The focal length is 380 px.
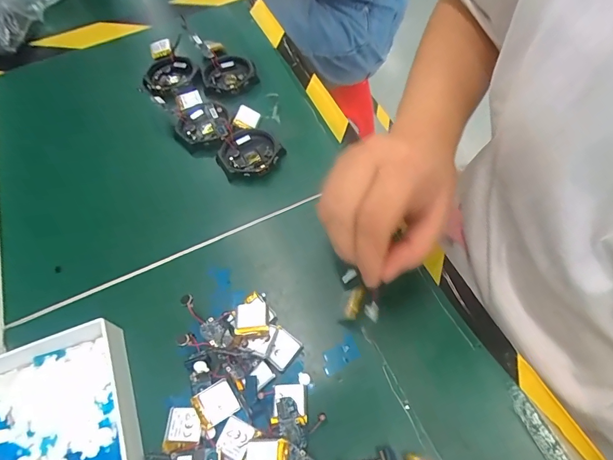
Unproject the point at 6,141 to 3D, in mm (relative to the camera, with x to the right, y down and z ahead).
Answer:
(-290, -86, 396)

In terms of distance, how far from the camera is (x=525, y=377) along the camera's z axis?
22.9cm

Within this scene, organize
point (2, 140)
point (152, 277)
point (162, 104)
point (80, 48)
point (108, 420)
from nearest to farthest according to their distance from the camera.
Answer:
point (108, 420) → point (152, 277) → point (162, 104) → point (2, 140) → point (80, 48)

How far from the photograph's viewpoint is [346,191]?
0.216 metres

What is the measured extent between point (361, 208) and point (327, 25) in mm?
590

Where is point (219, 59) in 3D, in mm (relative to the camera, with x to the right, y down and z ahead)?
(-85, -170, 392)

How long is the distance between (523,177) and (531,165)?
0.034ft

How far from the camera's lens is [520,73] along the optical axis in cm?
22.4

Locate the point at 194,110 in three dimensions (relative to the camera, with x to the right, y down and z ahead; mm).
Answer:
(-102, -110, 363)

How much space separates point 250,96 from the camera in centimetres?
37.4

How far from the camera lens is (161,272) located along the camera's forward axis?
0.959ft

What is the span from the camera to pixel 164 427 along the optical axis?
23.7 centimetres

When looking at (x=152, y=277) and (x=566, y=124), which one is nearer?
(x=566, y=124)

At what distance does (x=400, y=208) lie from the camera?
0.678 ft

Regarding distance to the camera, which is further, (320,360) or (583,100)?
(320,360)

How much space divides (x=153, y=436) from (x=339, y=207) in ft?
0.572

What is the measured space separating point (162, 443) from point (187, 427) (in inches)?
0.61

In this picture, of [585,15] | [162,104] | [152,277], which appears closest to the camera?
[585,15]

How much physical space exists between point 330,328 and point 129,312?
5.60 inches

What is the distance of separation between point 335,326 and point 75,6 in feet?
1.713

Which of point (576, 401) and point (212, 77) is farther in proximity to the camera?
point (212, 77)

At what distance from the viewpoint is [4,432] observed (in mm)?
238

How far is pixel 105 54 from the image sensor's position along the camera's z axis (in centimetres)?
43.2
